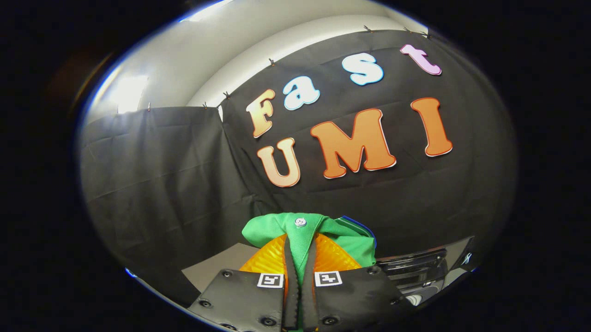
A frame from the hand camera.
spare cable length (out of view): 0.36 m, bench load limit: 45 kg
<question>Give me the range from the camera to the spot at pixel 261,104. Answer in cm. No need to be exact.</question>
<answer>~99 centimeters</answer>
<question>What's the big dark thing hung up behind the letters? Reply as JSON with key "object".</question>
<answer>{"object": "black cloth backdrop"}</answer>
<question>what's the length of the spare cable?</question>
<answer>The spare cable is 0.36 m long.</answer>
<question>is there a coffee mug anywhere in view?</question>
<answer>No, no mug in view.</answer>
<question>is the green garment at 302,239 closer than 5 centimeters to the camera</question>
<answer>no</answer>
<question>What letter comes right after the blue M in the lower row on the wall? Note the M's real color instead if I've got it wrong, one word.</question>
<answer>Orange</answer>
<question>Estimate how far the green garment at 302,239 lies from the spot at pixel 289,253 in the physical scene. Answer in cm. No need to be exact.</question>
<answer>~2 centimeters</answer>
